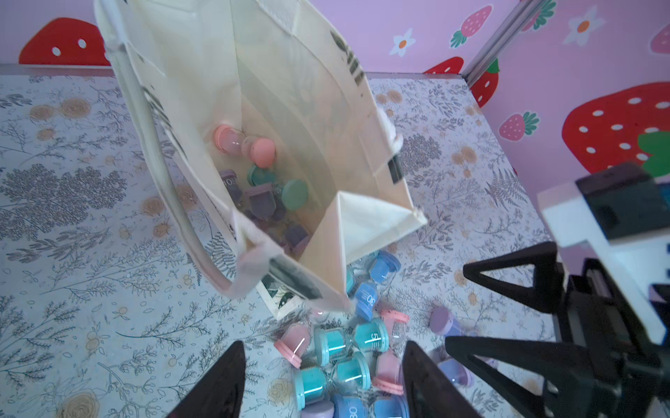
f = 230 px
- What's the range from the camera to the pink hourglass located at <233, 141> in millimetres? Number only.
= 382
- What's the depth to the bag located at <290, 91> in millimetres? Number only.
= 258
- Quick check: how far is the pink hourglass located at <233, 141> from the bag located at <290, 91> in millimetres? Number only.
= 167
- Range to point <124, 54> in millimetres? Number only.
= 152
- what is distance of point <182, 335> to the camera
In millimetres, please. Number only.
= 306
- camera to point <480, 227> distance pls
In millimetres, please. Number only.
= 488
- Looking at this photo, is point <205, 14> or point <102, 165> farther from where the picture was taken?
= point <102, 165>
